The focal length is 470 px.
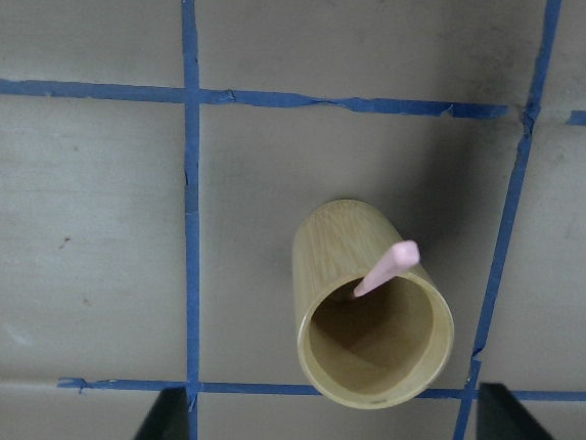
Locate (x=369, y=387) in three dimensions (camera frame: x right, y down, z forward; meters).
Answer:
(0.043, 0.094, 0.263)

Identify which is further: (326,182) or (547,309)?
(547,309)

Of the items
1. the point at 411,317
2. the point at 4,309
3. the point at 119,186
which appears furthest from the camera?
the point at 4,309

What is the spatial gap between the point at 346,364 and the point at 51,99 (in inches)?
10.24

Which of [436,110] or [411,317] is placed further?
[436,110]

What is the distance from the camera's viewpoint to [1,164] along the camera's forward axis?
33.5 cm

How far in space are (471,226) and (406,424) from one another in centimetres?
18.9

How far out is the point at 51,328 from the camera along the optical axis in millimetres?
378

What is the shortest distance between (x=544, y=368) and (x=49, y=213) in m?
0.417

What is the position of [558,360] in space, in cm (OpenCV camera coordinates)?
(22.5, 11.9, 39.6)

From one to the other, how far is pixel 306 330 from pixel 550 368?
0.901ft

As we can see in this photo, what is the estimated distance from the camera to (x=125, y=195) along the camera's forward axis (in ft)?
1.127

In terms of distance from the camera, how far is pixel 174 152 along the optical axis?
33.4 centimetres

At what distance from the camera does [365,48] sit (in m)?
0.313

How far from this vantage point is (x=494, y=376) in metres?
0.400

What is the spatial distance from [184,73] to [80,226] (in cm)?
13.7

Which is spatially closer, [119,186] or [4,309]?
[119,186]

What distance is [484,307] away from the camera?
1.240 feet

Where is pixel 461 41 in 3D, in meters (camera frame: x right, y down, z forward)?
(0.112, -0.119, 0.313)

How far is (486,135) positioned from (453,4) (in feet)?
0.298

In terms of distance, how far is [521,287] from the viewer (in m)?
0.373

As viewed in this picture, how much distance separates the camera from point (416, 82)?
1.053 feet

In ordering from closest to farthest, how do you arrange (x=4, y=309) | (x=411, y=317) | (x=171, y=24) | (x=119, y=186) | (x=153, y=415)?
(x=153, y=415) → (x=411, y=317) → (x=171, y=24) → (x=119, y=186) → (x=4, y=309)
